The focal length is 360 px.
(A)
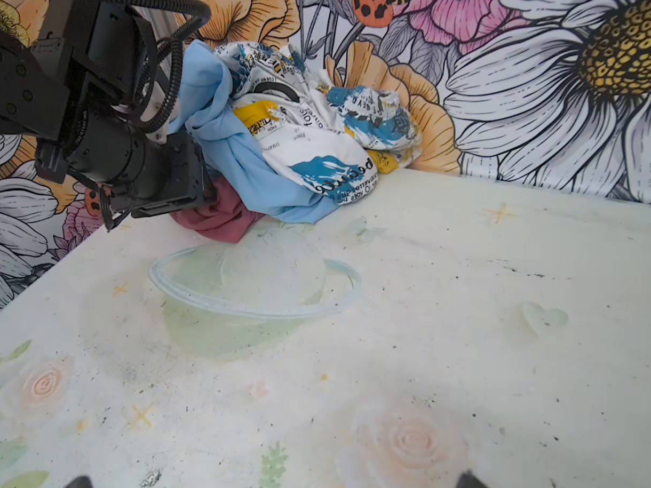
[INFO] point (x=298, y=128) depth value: 0.440 m
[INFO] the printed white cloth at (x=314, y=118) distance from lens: 0.455 m
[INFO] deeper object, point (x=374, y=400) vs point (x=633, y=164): point (x=633, y=164)
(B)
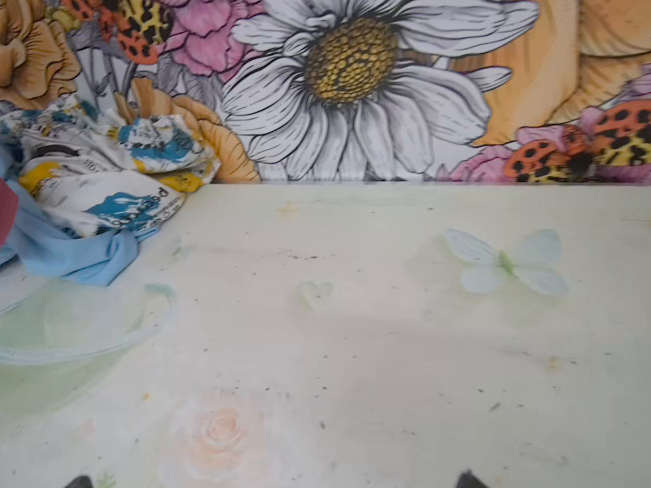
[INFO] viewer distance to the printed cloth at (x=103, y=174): 0.417 m
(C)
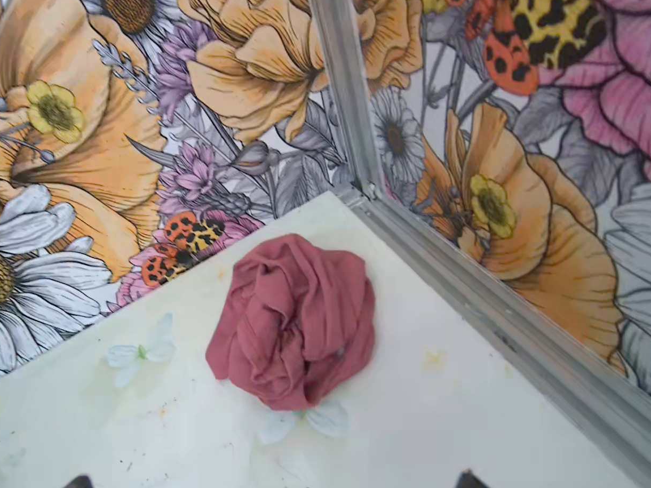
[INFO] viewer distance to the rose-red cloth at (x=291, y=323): 0.330 m
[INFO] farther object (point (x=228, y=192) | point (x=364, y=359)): point (x=228, y=192)
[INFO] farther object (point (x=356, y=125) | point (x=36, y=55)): point (x=356, y=125)
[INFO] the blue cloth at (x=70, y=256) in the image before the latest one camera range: 0.390 m
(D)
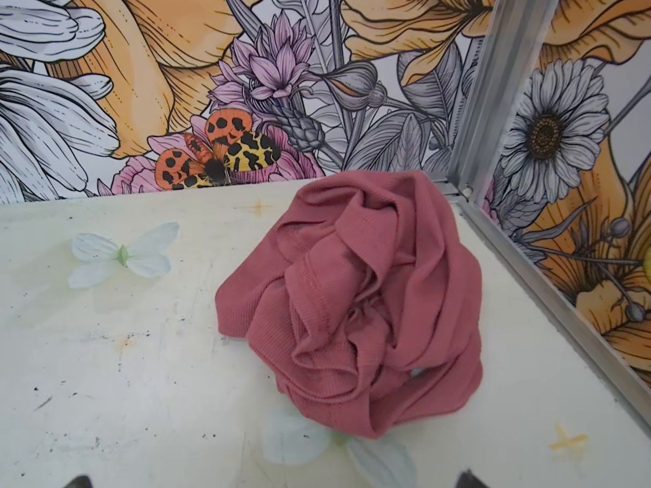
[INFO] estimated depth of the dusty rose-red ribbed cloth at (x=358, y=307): 0.207 m
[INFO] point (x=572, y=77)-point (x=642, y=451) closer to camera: point (x=642, y=451)
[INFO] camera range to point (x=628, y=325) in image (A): 0.326 m
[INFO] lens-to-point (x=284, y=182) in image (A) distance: 0.441 m
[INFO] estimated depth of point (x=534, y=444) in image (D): 0.209 m
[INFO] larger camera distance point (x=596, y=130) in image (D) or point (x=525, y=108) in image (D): point (x=525, y=108) in image (D)
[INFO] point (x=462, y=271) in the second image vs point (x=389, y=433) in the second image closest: point (x=389, y=433) in the second image
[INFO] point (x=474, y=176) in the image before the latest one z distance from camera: 0.396 m
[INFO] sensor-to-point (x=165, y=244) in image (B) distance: 0.452 m
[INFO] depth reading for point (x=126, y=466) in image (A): 0.275 m
